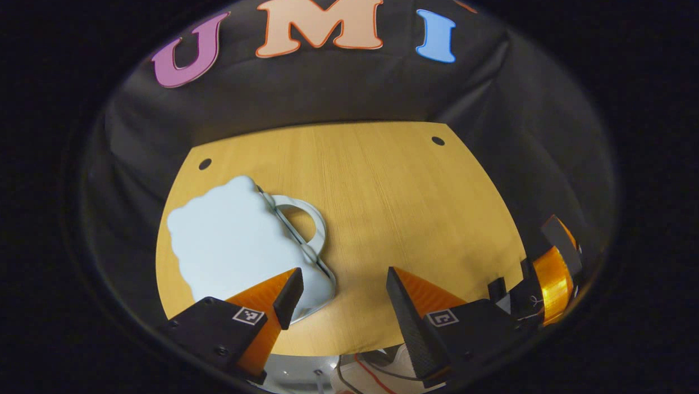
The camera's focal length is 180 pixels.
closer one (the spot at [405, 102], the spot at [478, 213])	the spot at [478, 213]
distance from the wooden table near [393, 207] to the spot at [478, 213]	10.6 inches
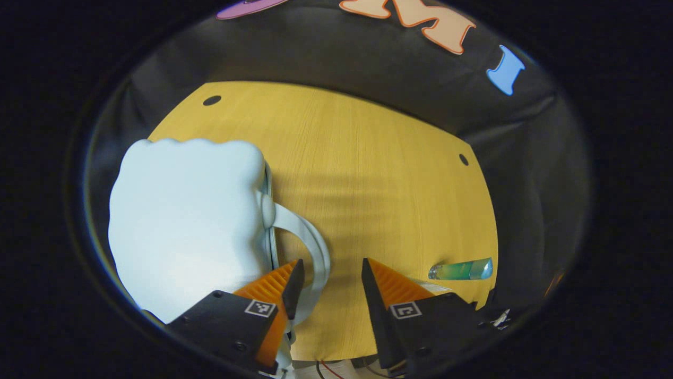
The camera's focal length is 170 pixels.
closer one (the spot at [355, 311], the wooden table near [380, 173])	the spot at [355, 311]
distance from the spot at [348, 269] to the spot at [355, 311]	3.3 inches
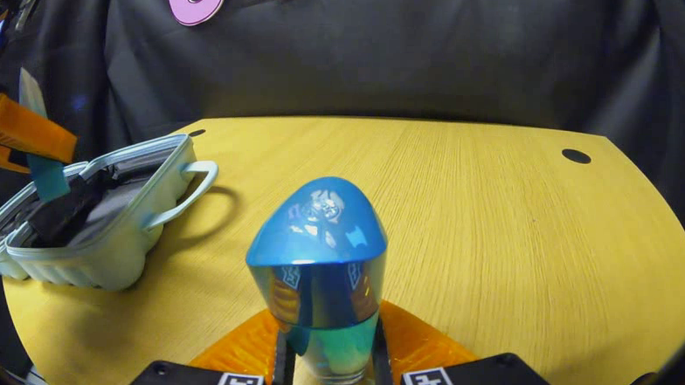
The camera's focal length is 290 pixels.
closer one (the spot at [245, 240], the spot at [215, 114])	the spot at [245, 240]
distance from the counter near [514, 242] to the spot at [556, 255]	1.9 inches
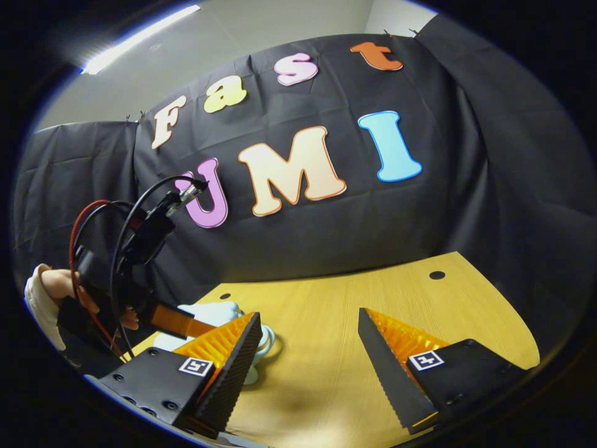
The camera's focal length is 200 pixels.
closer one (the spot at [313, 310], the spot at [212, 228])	the spot at [313, 310]
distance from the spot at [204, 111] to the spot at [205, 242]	32.0 inches
